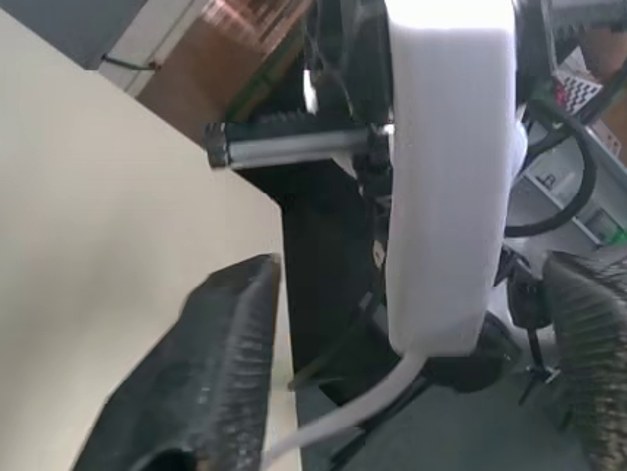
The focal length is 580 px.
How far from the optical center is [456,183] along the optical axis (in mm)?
74

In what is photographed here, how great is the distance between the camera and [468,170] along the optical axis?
73mm

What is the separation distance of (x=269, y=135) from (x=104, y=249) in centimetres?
25.5

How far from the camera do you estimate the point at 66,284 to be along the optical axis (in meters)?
0.33

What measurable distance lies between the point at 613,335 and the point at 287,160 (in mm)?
95

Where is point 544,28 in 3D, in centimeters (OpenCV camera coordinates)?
(3.8, -3.4, 9.0)

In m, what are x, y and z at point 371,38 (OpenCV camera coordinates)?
(0.008, -0.026, 0.074)

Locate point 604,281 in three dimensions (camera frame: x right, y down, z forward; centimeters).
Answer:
(4.3, 0.7, 8.3)

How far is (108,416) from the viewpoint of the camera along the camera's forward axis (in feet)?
0.22

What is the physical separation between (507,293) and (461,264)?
24.9 centimetres

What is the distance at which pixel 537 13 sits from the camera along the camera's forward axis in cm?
8.8

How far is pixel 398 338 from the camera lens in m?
0.09

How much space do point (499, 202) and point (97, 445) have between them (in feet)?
0.18

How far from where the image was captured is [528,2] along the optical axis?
87mm

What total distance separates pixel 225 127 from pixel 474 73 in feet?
0.31

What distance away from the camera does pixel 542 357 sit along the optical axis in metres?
0.30

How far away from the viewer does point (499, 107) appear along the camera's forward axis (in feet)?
0.23

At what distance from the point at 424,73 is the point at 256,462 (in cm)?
5.7
